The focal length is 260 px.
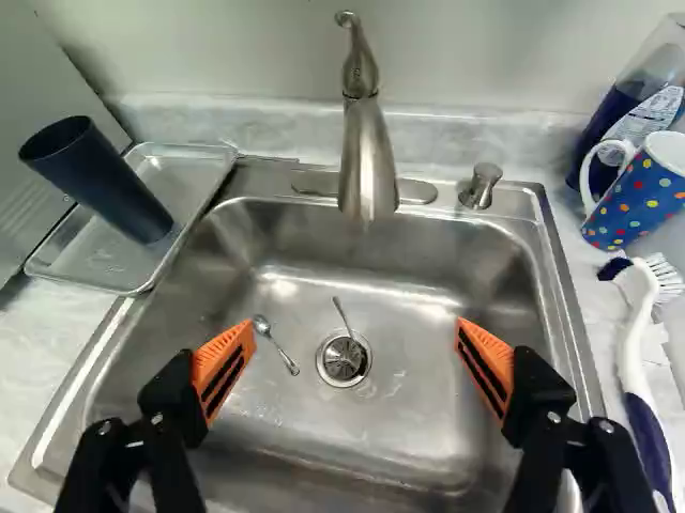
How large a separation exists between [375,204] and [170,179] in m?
0.50

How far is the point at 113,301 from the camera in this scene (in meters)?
0.36

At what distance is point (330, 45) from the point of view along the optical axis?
0.37m

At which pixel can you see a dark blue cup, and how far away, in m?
(95, 176), 0.307 m

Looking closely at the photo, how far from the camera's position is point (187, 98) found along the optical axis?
0.47 meters

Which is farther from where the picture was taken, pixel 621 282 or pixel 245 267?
pixel 245 267

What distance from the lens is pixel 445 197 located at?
437mm

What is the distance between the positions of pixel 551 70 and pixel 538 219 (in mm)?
213

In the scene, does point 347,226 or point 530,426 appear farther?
point 347,226

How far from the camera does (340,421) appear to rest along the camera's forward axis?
1.509 ft

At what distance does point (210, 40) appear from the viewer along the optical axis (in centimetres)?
39.3

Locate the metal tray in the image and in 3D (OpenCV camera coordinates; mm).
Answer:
(106, 263), at (-389, -9, 398)

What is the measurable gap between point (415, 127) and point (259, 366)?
535 mm

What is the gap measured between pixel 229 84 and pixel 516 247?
0.56 meters

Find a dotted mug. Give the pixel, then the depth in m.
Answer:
(641, 192), 0.288 m

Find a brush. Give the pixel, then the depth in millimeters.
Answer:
(632, 355), 272 millimeters

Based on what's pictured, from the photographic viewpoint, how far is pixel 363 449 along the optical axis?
1.414 ft

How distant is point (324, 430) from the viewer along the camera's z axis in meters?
0.45

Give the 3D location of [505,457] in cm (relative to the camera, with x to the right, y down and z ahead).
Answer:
(20.9, 25.7, 34.3)

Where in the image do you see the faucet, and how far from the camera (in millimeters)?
[366, 161], 192 millimeters

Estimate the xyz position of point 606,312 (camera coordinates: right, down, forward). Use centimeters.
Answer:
(32.7, 5.6, 32.2)

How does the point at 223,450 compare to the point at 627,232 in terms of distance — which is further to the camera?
the point at 223,450
